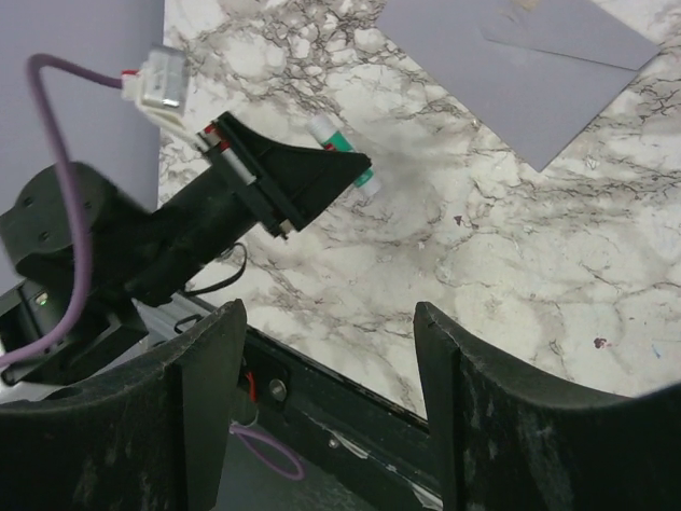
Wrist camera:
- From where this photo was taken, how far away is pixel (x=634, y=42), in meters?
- ~0.294 meters
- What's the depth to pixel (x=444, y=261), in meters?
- ~0.406 meters
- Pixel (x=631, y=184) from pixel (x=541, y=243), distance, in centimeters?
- ~7.7 centimeters
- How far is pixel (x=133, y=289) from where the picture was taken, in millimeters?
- ~296 millimeters
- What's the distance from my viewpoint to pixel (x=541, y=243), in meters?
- ~0.350 meters
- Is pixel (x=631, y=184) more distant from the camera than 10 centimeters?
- yes
